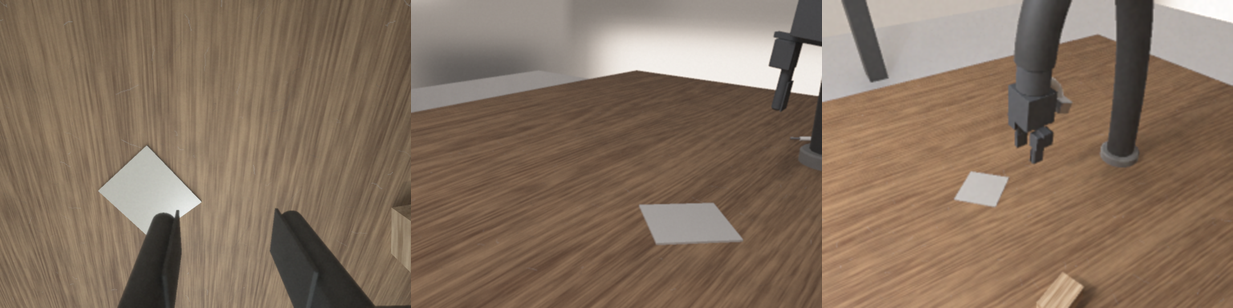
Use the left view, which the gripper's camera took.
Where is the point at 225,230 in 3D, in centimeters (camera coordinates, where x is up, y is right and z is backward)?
(-9.6, 2.5, -23.8)

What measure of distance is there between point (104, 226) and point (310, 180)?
0.866 feet

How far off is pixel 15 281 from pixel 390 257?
54.6 cm

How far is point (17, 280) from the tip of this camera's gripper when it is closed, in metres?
0.42

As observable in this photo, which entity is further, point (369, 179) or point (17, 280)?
point (17, 280)

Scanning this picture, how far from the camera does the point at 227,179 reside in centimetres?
21.5

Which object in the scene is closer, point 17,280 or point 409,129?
point 409,129

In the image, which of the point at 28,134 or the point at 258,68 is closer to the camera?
the point at 258,68

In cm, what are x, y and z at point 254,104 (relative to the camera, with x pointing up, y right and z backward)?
(4.9, 4.8, -18.7)

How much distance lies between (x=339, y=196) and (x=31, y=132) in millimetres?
358

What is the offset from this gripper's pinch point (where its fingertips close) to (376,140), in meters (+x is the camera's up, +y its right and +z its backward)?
(0.049, 0.159, -0.101)

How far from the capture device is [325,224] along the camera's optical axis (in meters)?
0.22

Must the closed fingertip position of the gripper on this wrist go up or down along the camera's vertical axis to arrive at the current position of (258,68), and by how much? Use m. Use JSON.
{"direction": "up", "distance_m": 0.115}

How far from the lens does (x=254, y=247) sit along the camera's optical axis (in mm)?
242

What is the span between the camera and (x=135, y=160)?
21.6 cm

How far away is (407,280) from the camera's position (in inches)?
9.30

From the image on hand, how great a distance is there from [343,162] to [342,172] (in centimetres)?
1.2

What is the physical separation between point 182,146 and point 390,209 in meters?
0.24

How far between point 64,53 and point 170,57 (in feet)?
0.35

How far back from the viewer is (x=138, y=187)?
0.23 m

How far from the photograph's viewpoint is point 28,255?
11.29 inches

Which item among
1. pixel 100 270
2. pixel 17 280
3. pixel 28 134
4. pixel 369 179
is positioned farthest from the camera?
pixel 17 280

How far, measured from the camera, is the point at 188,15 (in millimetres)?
168

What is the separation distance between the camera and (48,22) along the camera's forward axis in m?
0.18

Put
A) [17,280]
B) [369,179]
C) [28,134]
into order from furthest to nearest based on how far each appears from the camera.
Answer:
[17,280] → [28,134] → [369,179]

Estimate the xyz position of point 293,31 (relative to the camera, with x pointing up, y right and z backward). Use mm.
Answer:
(106, 77, -164)

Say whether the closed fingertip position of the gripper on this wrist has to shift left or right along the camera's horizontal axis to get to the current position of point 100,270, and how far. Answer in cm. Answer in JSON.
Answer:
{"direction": "left", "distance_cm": 16.5}
